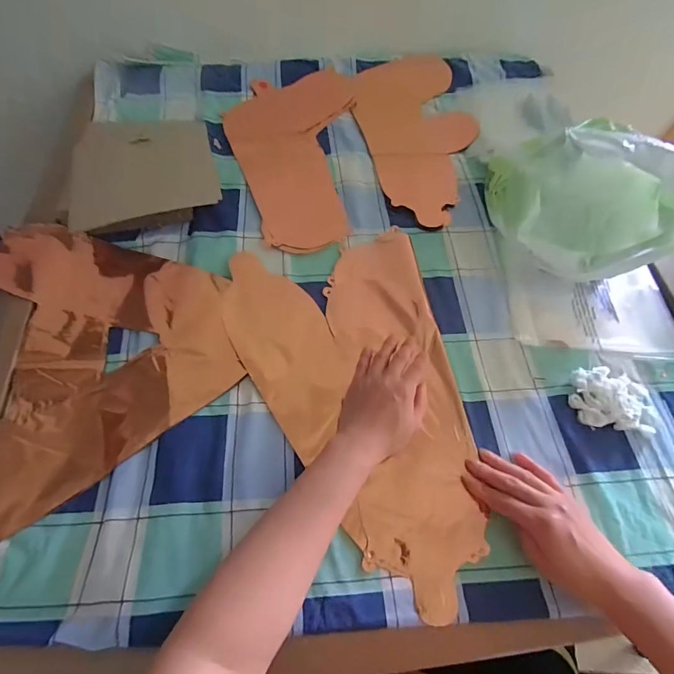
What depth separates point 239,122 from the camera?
674 mm

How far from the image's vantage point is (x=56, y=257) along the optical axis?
0.52 m

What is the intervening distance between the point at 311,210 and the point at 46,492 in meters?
0.47

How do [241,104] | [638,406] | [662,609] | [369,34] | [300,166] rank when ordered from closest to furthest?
1. [662,609]
2. [638,406]
3. [300,166]
4. [241,104]
5. [369,34]

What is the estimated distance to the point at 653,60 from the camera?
988mm

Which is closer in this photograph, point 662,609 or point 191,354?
point 662,609

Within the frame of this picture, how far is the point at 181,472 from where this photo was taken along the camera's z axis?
401 millimetres

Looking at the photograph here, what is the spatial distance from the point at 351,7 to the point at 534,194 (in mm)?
572

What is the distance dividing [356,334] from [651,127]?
3.823 ft

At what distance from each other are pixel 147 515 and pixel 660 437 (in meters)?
0.56

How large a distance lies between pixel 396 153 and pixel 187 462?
22.48 inches

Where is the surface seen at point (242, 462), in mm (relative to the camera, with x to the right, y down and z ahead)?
(-99, 132, 413)

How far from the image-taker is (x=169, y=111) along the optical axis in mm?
696

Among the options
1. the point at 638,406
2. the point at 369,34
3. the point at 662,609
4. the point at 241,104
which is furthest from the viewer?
the point at 369,34

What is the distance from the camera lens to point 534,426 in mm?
443

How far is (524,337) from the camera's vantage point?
0.50m

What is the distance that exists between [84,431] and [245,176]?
41.8 cm

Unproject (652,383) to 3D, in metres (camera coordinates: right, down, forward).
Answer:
(0.387, 0.058, 0.482)

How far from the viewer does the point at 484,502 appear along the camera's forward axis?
0.40m

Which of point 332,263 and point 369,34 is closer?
point 332,263

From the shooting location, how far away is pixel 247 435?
16.72 inches

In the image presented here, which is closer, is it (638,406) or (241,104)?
(638,406)

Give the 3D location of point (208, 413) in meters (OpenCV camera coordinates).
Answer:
(-0.141, 0.084, 0.432)
